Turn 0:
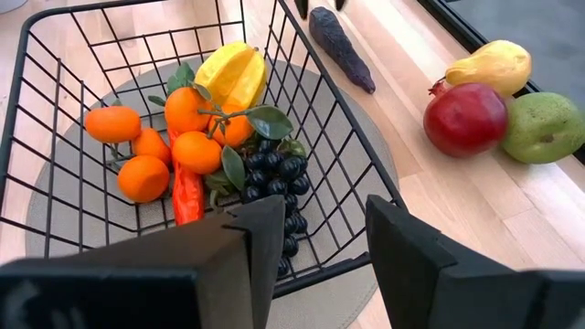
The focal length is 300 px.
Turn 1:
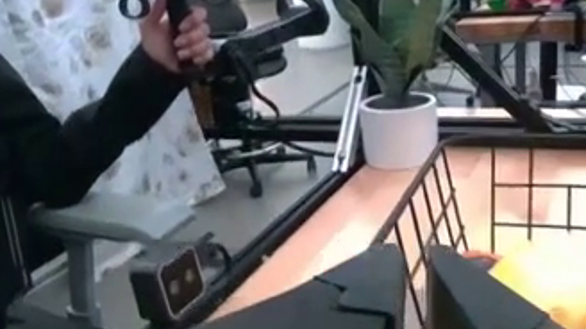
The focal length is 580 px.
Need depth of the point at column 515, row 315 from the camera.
77 millimetres
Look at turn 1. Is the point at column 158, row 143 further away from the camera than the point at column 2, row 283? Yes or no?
yes
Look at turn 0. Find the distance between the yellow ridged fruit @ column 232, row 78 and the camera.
293 millimetres
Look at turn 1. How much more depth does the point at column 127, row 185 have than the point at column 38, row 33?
306 millimetres
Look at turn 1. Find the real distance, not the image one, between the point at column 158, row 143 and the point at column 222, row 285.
1801 millimetres
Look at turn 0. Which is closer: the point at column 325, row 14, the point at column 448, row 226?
the point at column 448, row 226
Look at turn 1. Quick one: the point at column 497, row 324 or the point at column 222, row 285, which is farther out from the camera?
the point at column 222, row 285
